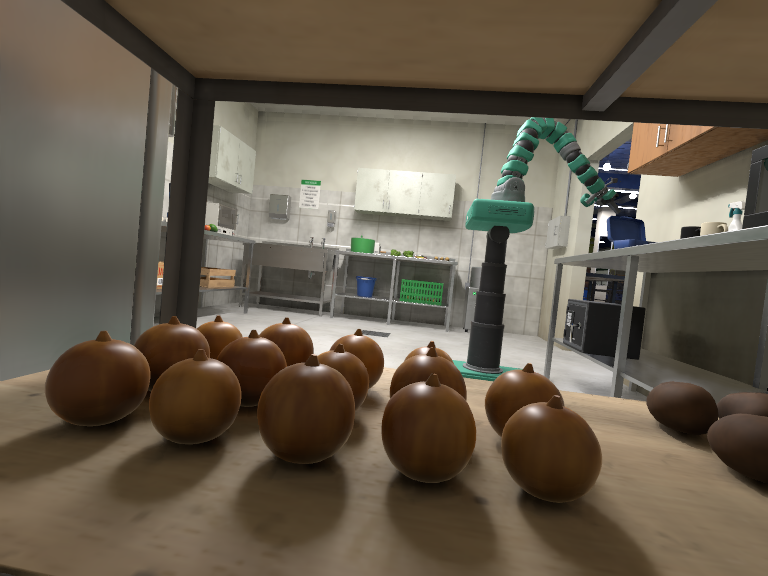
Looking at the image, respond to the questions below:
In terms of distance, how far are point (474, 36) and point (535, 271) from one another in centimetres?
542.8

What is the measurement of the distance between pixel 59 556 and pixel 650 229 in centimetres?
347.5

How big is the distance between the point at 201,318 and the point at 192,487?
13.977 feet

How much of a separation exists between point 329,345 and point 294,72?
2932mm

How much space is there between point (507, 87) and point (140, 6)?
46.3 cm

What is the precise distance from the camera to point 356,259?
578.8 centimetres

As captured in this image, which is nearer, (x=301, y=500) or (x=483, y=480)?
(x=301, y=500)

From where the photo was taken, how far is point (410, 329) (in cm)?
488.5

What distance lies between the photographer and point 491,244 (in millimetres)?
1910

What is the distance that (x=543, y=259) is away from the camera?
17.926ft

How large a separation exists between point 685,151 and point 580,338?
1.175m

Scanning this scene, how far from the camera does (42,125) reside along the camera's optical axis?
533mm

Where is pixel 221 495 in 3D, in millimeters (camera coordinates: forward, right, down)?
(232, -96, 123)

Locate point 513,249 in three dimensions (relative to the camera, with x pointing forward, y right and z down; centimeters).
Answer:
(551.0, 181.9, -54.1)

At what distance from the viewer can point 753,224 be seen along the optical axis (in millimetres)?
1203

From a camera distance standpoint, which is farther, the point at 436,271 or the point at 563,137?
the point at 436,271

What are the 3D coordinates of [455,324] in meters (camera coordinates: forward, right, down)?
(5.635, 1.027, 0.524)

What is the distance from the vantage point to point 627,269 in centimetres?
182.8

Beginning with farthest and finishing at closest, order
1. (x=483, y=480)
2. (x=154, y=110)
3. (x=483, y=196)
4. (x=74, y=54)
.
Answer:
(x=483, y=196) > (x=154, y=110) > (x=74, y=54) > (x=483, y=480)

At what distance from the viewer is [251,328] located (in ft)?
12.488

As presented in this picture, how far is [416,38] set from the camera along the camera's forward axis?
17.92 inches

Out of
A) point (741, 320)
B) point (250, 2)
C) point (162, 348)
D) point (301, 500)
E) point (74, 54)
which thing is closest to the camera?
point (301, 500)

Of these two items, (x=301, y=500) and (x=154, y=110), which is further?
(x=154, y=110)
